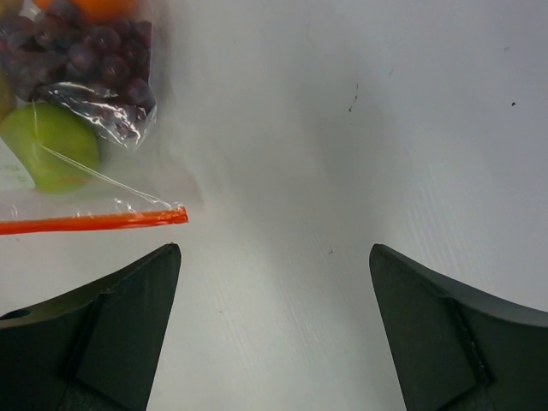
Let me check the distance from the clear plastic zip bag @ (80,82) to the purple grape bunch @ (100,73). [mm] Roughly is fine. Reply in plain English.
~17 millimetres
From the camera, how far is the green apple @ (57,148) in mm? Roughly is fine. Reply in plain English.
It's roughly 265 millimetres from the lens.
